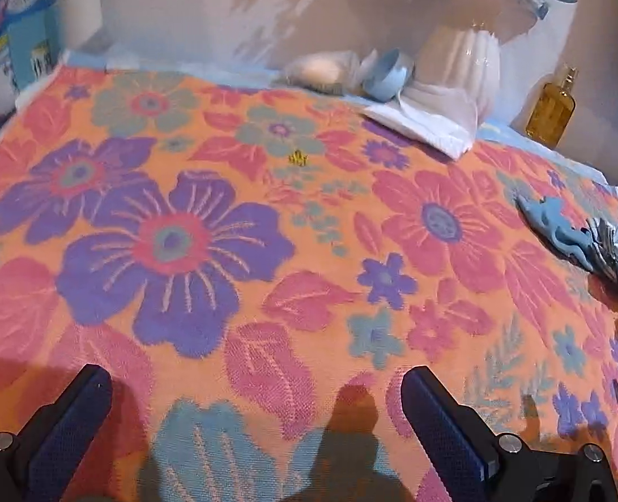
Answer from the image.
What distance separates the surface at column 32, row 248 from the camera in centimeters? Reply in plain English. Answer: The surface at column 32, row 248 sits about 14.0 cm away.
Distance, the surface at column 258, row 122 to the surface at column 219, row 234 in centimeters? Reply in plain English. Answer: The distance is about 12.8 cm.
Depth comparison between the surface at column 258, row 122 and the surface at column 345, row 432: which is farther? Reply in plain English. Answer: The surface at column 258, row 122 is the more distant one.
